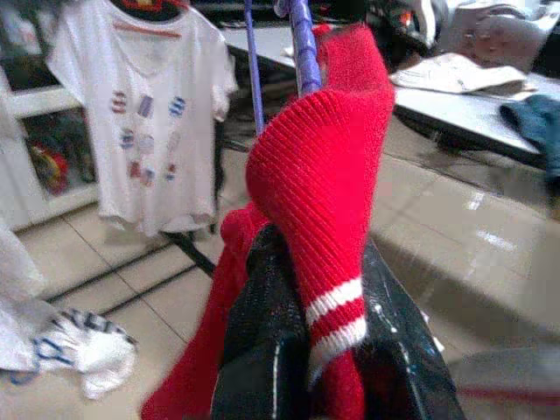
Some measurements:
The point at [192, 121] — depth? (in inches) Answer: Approximately 35.1 inches
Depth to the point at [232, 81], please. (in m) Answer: Approximately 0.875 metres
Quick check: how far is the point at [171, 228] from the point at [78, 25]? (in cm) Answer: Approximately 55.5 centimetres
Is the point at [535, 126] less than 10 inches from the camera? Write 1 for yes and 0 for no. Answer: 0
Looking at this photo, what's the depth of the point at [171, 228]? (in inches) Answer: Approximately 41.7 inches
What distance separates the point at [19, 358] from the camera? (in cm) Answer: Approximately 85.3 centimetres
